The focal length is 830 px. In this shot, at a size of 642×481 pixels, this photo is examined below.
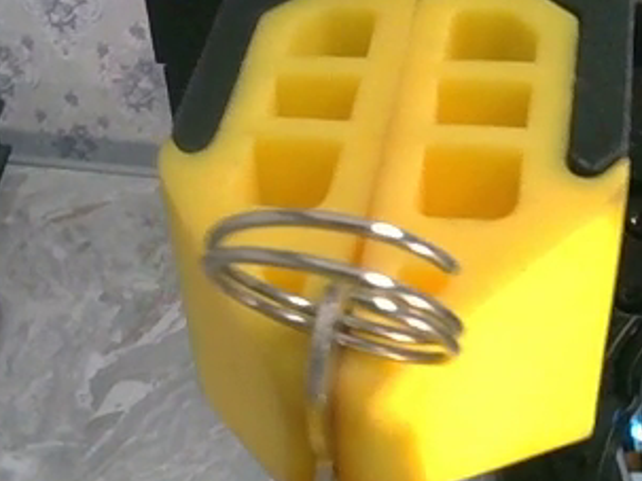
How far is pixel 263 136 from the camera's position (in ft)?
0.302

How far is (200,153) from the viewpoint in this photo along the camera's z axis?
9.2cm

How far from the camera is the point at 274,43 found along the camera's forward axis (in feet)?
0.337

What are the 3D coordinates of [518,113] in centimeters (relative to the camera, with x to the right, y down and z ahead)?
(2.2, -1.4, 9.3)

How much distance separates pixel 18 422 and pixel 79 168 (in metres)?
0.258

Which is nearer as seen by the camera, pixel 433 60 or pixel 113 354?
pixel 433 60

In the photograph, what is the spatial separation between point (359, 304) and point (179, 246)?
0.026 meters

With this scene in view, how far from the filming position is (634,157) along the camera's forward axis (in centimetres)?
13.5

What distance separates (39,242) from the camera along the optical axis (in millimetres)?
579

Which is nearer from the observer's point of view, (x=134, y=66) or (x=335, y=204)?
(x=335, y=204)

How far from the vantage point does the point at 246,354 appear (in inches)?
3.17

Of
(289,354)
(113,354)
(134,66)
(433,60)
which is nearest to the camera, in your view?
(289,354)

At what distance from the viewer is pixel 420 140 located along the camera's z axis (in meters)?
0.088

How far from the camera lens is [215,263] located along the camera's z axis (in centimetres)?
8.0

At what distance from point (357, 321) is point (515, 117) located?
3.5 centimetres

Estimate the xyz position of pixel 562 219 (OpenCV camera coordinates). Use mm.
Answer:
(23, -2, 78)

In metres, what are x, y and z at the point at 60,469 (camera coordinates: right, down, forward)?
(-0.136, 0.119, 0.431)

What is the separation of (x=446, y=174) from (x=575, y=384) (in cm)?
2.6

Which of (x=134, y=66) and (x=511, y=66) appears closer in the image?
(x=511, y=66)

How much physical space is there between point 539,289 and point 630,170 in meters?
0.069

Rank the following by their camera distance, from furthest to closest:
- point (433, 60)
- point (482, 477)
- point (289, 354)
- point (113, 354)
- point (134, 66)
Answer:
1. point (134, 66)
2. point (113, 354)
3. point (482, 477)
4. point (433, 60)
5. point (289, 354)

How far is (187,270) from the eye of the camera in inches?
3.49
